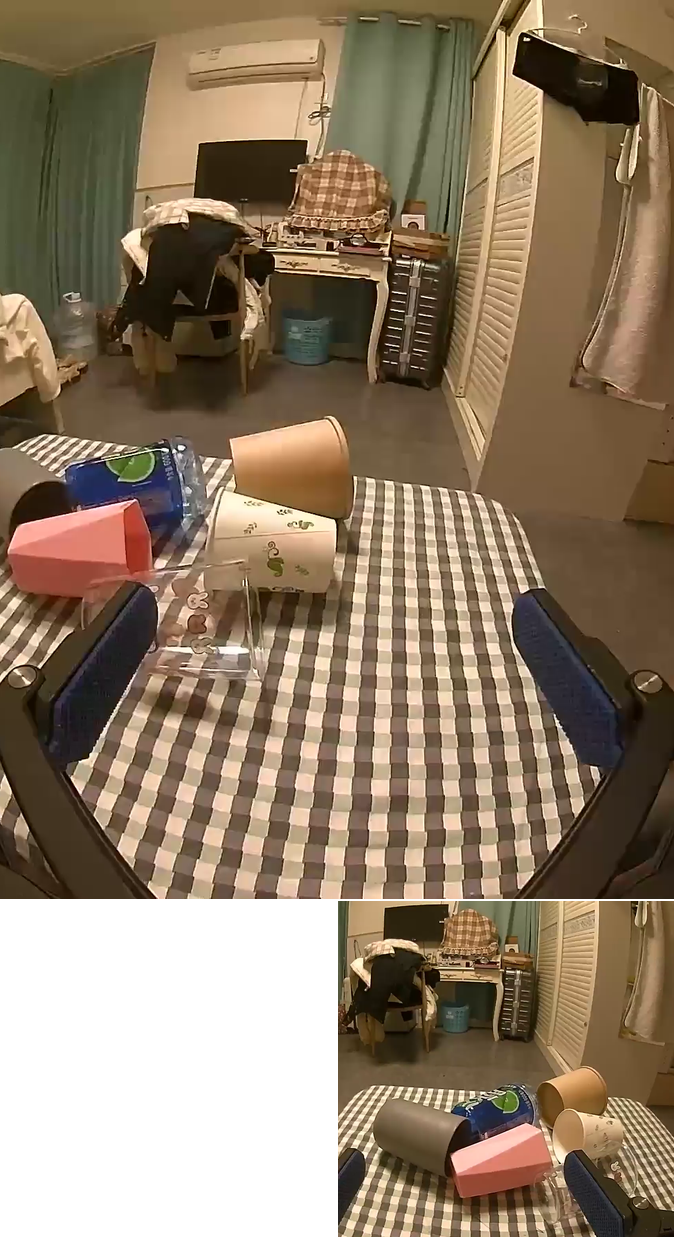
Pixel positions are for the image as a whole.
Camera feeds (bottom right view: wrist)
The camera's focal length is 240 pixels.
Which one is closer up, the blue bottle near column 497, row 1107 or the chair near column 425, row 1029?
The blue bottle
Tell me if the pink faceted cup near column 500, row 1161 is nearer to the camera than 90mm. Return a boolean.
False
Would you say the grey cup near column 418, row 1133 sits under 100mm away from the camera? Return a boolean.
False
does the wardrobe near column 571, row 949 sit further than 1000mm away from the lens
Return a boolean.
True
